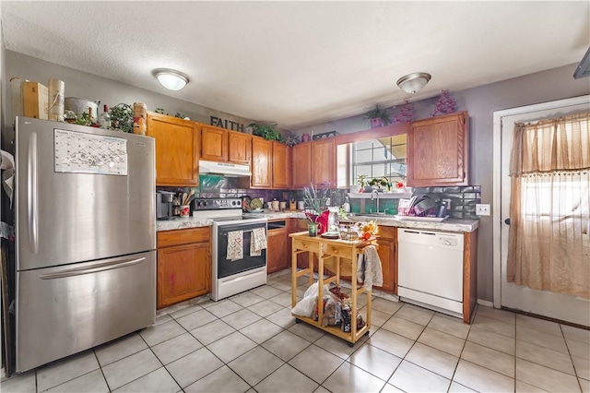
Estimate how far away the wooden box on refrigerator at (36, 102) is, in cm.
186.8
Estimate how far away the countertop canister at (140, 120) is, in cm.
244.5
